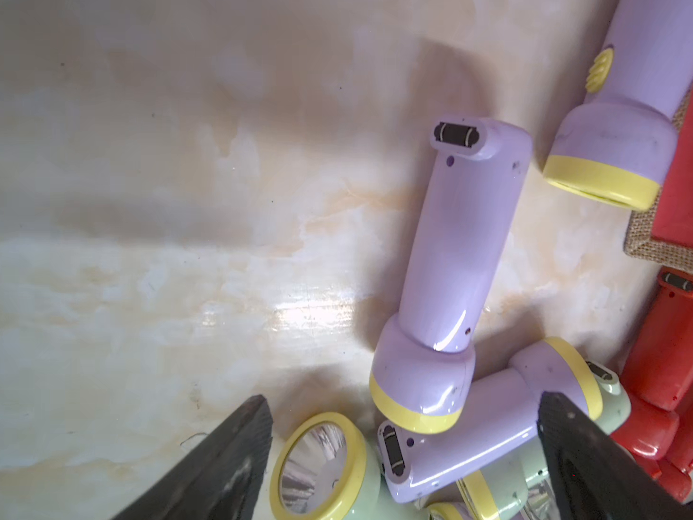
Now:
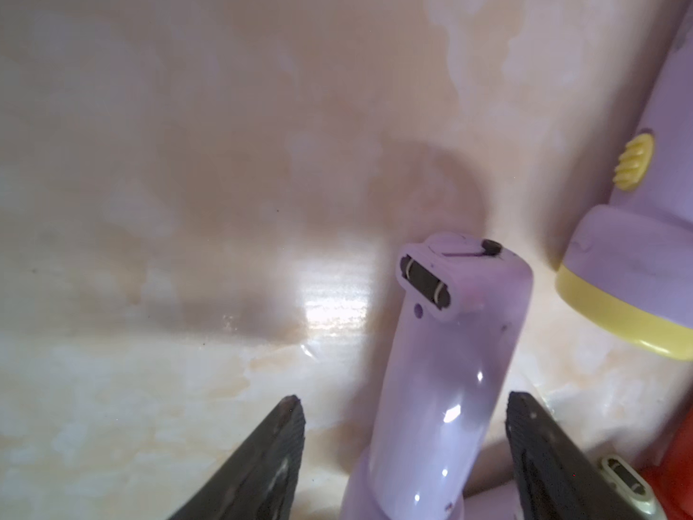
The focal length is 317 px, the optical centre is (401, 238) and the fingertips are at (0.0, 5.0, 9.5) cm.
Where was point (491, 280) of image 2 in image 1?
[504, 127]
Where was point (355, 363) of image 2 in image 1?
[387, 237]
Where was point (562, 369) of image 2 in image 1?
[546, 266]
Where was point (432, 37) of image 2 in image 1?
out of view
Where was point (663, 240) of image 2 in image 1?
[622, 114]
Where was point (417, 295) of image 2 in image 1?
[449, 148]
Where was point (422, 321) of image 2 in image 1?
[452, 169]
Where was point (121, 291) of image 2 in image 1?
[216, 143]
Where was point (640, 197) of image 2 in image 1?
[605, 91]
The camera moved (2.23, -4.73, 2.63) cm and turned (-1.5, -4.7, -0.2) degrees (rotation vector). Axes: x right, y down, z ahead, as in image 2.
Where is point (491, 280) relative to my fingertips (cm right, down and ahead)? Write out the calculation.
Match in image 1: (504, 127)
Lens distortion: small
Without the rotation = (504, 127) rotated by (1.5, 4.7, 0.2) degrees = (535, 114)
Shift in y = 114 − 280 = -166 px
Pixels from centre = 114 − 238 = -124 px
Depth = (focal length × move down − pixels from centre × move ahead) ÷ shift = (317 × (-4.73) − (-124) × 2.63) ÷ (-166) = (-1499.41 − (-326.12)) ÷ (-166) = -1173.29 ÷ (-166) = 7.1 cm
Right of the camera = (x − centre x) × depth ÷ focal length = (491 − 401) × 7.1 ÷ 317 = 2.0 cm
Down from the camera = (y − centre y) × depth ÷ focal length = (280 − 238) × 7.1 ÷ 317 = 0.9 cm
From the fingertips = (right, down, depth) − fingertips = (2.0, 0.9, 7.1) − (0.0, 5.0, 9.5) = (2.0, -4.1, -2.4) cm
If I closed now, would that point be between the fingertips? no
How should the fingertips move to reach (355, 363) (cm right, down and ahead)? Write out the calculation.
Match in image 1: (387, 237)
Lens distortion: small
Without the rotation = (387, 237) rotated by (1.5, 4.7, 0.2) degrees = (413, 229)
Shift in y = 229 − 363 = -134 px
Pixels from centre = 229 − 238 = -9 px
Depth = (focal length × move down − pixels from centre × move ahead) ÷ shift = (317 × (-4.73) − (-9) × 2.63) ÷ (-134) = (-1499.41 − (-23.67)) ÷ (-134) = -1475.74 ÷ (-134) = 11.0 cm
Right of the camera ≈ -1.6 cm
Down from the camera ≈ 4.1 cm
From the fingertips = (right, down, depth) − fingertips = (-1.6, 4.1, 11.0) − (0.0, 5.0, 9.5) = (-1.6, -0.9, 1.5) cm
If I closed now, would that point be between the fingertips? no
